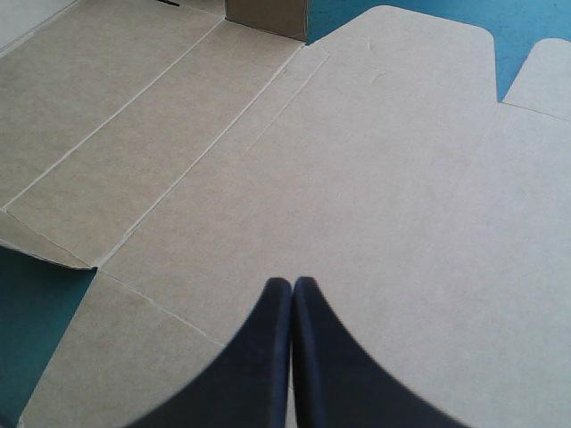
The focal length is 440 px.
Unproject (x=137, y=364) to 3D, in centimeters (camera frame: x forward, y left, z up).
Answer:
(25.8, 8.5, -9.9)

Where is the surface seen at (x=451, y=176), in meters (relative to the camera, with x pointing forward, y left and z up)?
(0.329, -0.123, 0.012)

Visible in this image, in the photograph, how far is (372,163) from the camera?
340 mm

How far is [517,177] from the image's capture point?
12.80 inches

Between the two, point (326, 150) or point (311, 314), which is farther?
point (326, 150)

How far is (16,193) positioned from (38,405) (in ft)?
0.54

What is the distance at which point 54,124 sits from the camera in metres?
0.39

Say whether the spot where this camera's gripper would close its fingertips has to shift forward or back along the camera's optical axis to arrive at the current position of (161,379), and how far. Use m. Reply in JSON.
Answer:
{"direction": "forward", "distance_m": 0.130}

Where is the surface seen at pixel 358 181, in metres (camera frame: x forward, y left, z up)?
(0.330, -0.055, 0.009)

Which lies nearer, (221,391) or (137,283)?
(221,391)

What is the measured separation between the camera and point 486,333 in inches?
10.19

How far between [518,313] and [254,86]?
0.27 m

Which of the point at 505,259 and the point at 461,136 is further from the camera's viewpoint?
the point at 461,136

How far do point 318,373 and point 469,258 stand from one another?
24.3cm

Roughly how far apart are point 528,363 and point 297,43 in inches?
13.09

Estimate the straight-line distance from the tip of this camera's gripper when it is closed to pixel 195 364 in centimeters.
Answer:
15.9

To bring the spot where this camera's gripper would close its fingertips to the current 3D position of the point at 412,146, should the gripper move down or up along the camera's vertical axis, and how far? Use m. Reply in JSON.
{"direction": "up", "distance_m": 0.069}

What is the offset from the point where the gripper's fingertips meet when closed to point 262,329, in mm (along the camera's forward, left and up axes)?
(-33, 6, 4)

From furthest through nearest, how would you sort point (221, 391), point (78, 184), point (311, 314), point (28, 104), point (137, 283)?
1. point (28, 104)
2. point (78, 184)
3. point (137, 283)
4. point (311, 314)
5. point (221, 391)

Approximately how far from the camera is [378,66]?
1.343 feet

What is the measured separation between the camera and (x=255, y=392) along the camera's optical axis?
6.8cm

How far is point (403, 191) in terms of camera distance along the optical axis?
323 mm

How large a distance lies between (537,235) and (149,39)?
1.288 ft

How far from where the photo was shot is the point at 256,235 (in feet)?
1.00

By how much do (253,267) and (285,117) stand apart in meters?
0.14

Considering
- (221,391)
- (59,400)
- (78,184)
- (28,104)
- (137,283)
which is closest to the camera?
(221,391)

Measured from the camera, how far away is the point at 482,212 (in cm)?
30.9
